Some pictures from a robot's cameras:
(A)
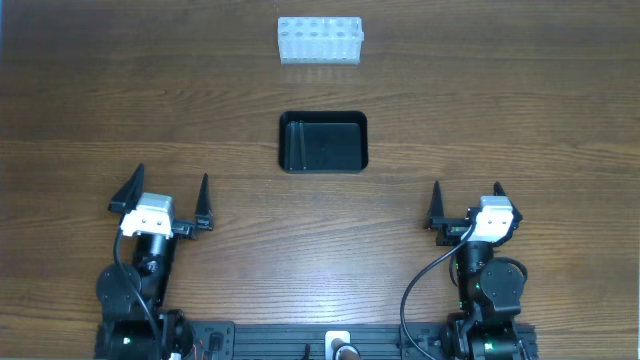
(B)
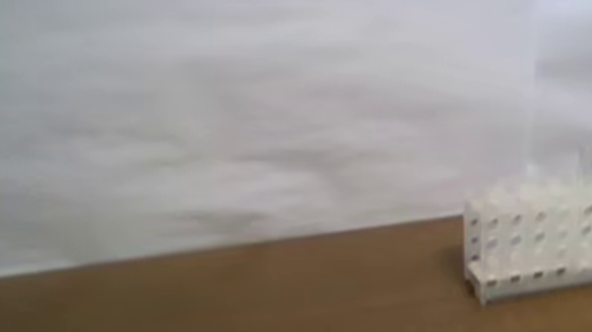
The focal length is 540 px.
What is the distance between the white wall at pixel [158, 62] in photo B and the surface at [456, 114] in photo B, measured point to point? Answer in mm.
331 mm.
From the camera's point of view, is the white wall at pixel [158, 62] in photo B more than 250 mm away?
Yes.
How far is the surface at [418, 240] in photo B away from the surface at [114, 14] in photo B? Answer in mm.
396 mm.
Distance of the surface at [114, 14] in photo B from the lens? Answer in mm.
571 mm.
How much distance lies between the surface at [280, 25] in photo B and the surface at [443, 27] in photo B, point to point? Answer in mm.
174 mm.
